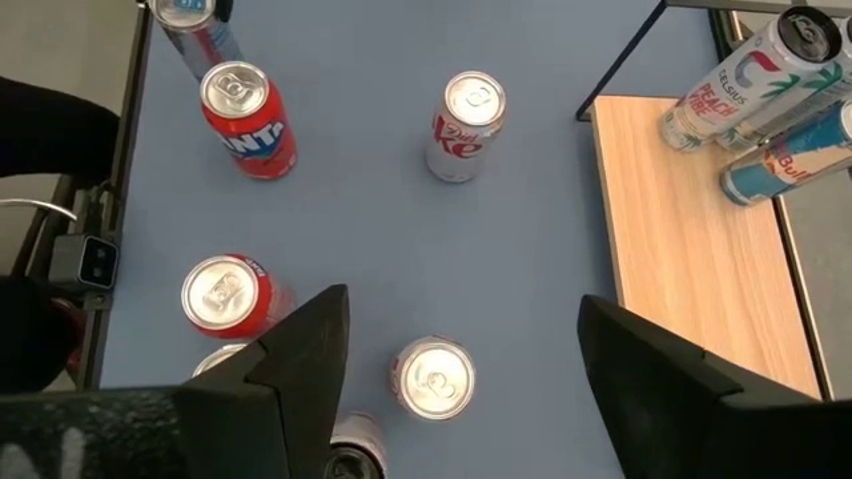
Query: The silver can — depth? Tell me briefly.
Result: Looking through the camera, the silver can is about 32.5 cm away.
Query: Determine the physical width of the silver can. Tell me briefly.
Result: The silver can has a width of 6.3 cm.
